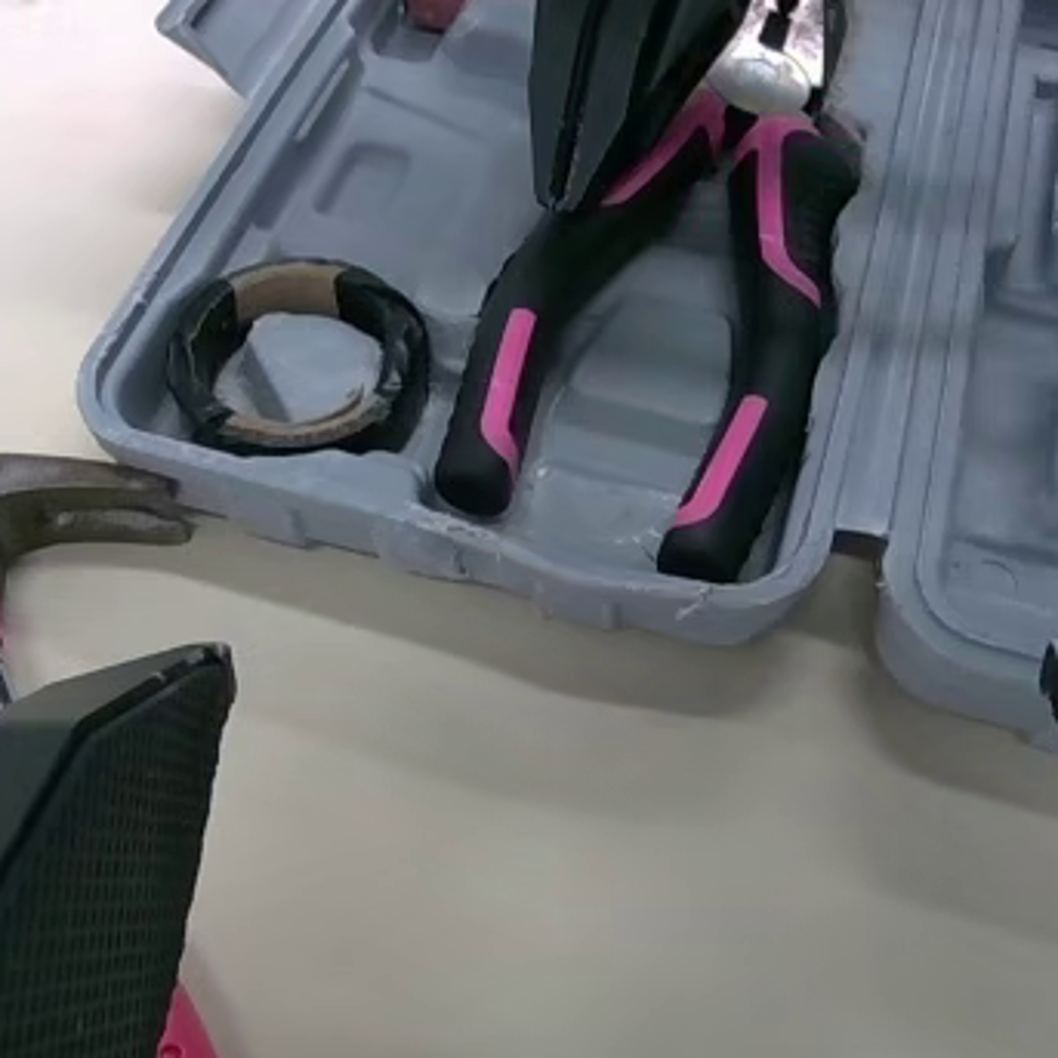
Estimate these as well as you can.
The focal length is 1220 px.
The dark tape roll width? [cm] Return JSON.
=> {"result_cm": 4.3}
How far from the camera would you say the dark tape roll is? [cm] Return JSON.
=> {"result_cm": 20.6}
